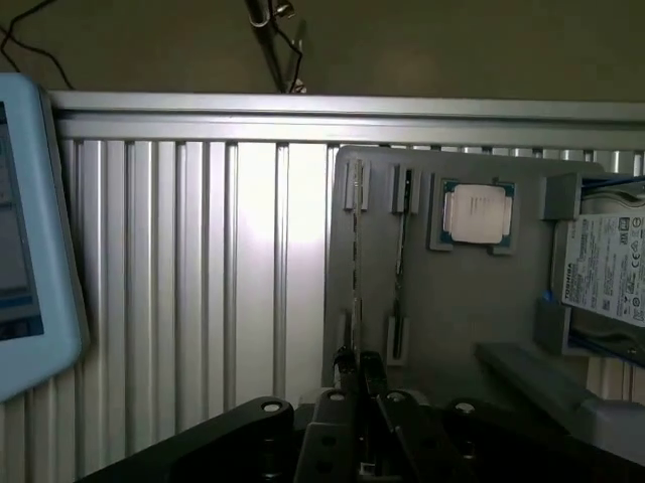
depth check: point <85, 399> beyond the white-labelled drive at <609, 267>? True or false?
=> True
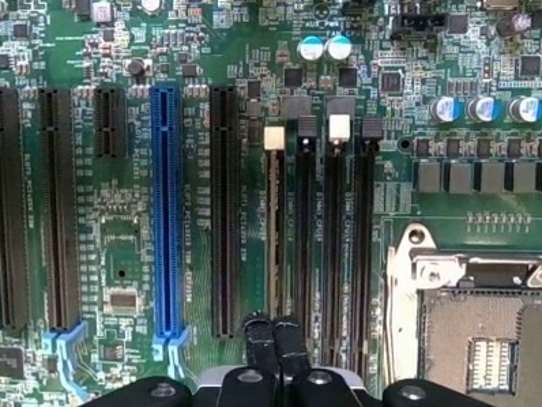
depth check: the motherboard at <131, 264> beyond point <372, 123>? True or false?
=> True
